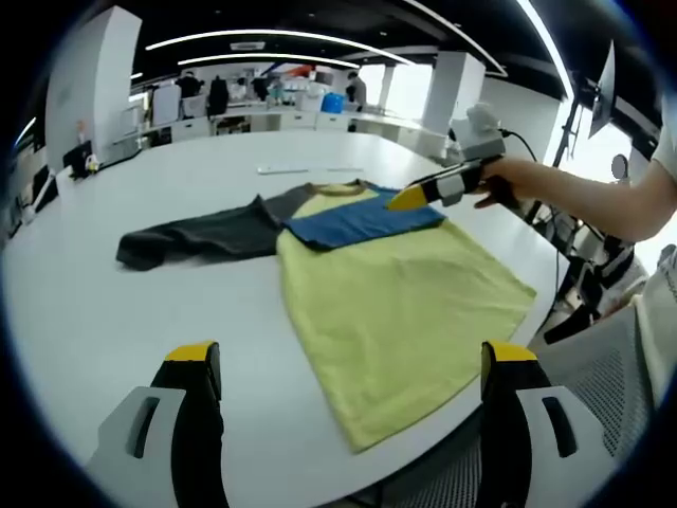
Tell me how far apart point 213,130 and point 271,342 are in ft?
8.242

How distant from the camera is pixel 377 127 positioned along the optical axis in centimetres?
310.7

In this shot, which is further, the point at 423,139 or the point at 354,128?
the point at 354,128

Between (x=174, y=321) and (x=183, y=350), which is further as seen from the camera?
(x=174, y=321)

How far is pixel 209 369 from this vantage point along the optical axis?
0.074m

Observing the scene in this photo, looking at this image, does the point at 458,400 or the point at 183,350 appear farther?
the point at 458,400

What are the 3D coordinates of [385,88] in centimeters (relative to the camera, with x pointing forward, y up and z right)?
(507.2, 454.3, 103.8)

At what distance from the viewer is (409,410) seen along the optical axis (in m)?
0.150

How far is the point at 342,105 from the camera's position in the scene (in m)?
2.377

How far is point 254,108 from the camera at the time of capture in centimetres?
225.5

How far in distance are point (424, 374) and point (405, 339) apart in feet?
0.138

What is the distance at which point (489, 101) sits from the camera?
3436 mm

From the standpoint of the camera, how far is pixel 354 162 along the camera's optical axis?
650mm

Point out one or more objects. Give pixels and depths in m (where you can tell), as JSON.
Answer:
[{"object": "T-shirt", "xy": [397, 291], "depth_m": 0.258}, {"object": "white worktop", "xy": [95, 307]}, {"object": "dark grey sleeve", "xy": [196, 231], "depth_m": 0.273}]

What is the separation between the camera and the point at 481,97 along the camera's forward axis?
3.546 meters

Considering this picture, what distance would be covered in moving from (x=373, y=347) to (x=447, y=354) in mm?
80

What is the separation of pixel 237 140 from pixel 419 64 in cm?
587.8

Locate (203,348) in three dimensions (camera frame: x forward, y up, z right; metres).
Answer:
(0.083, -0.047, -0.069)
